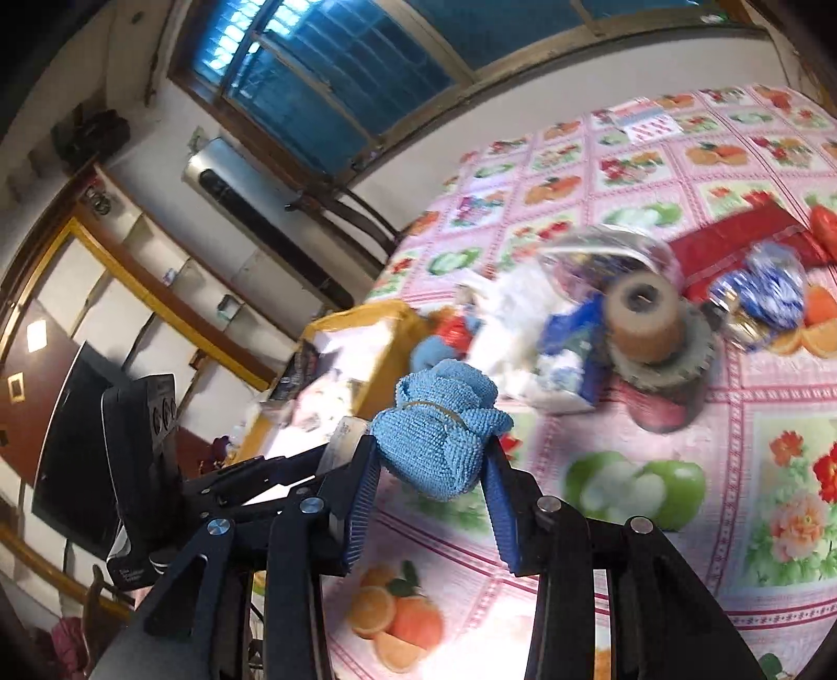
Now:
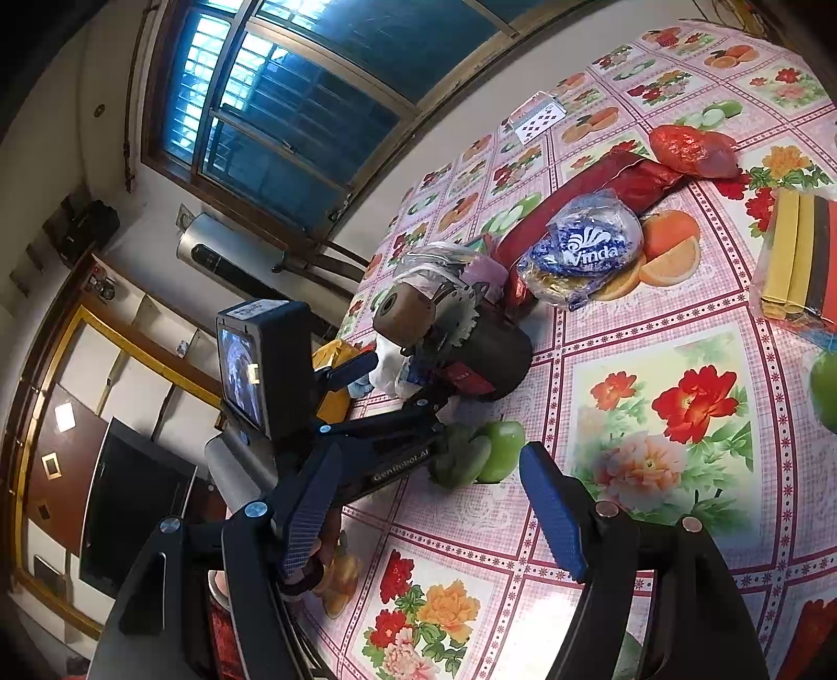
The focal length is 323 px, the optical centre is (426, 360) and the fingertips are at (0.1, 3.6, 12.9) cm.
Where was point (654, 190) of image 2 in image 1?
[811, 262]
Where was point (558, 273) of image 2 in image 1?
[753, 315]
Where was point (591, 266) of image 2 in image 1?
[782, 320]
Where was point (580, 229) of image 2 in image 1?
[775, 278]
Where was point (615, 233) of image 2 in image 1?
[798, 295]
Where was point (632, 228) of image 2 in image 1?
[803, 293]
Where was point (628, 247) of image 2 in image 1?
[802, 311]
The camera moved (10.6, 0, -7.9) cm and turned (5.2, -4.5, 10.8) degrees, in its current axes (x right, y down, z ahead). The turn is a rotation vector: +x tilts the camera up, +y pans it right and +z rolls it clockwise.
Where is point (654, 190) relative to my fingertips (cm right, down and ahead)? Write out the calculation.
In image 1: (811, 262)
Lens distortion: too large to triangulate
Estimated depth: about 14.7 cm
Right of the camera: about 14.7 cm
Down from the camera: about -11.0 cm
From the fingertips = (right, down, depth) - fingertips = (14.7, -11.0, 14.7) - (0.1, 3.6, 12.9) = (14.6, -14.6, 1.8) cm
Would closing now pinch that exact spot? no
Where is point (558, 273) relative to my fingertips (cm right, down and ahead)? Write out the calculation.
In image 1: (753, 315)
Lens distortion: too large to triangulate
Estimated depth: about 17.4 cm
Right of the camera: about 7.8 cm
Down from the camera: about -5.1 cm
From the fingertips = (right, down, depth) - fingertips = (7.8, -5.1, 17.4) - (0.1, 3.6, 12.9) = (7.7, -8.7, 4.5) cm
Would closing now pinch that exact spot? no
